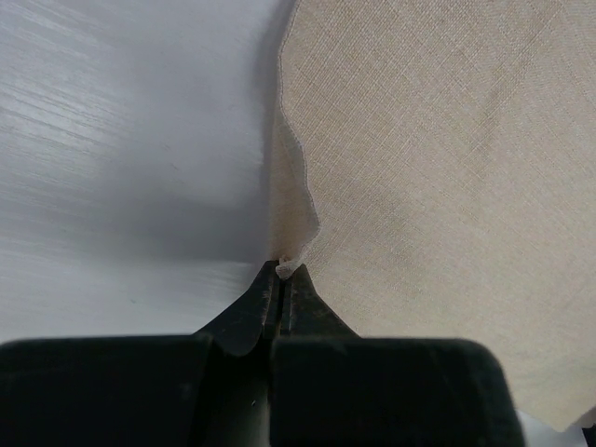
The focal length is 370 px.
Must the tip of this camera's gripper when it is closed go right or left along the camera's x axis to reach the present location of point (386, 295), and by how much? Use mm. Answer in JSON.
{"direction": "right", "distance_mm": 51}

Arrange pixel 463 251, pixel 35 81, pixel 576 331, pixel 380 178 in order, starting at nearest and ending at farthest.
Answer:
pixel 35 81
pixel 380 178
pixel 463 251
pixel 576 331

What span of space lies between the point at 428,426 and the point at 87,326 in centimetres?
15.5

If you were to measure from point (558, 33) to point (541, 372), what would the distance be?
0.809ft

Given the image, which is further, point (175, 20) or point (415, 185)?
point (415, 185)

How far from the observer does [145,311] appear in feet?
0.497

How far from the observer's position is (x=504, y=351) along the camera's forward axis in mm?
248

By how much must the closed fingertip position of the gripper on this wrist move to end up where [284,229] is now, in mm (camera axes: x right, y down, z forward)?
(-1, -16, 1)

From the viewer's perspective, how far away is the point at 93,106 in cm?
10.8

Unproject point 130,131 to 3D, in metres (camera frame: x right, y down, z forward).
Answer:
(-0.053, -0.031, 0.114)

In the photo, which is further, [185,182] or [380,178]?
[380,178]

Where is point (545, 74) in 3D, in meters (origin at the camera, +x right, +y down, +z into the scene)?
(0.101, -0.063, 0.148)

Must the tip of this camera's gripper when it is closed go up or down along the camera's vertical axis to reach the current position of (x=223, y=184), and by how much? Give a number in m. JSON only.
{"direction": "up", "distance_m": 0.032}

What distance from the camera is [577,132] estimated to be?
0.168 metres

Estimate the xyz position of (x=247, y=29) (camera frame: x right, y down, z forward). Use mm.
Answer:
(-16, -60, 108)

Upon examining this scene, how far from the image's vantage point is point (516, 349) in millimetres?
251

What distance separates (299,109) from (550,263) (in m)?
0.183

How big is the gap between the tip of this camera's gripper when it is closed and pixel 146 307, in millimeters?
61

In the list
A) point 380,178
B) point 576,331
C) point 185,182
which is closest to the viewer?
point 185,182

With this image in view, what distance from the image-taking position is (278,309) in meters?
0.095

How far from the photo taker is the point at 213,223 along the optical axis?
0.456ft

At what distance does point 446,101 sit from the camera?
143mm

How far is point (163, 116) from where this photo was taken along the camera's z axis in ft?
0.375

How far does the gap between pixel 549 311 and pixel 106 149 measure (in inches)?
10.69

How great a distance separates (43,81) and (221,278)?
0.297ft

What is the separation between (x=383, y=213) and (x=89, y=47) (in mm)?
122

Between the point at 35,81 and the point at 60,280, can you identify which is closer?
the point at 35,81
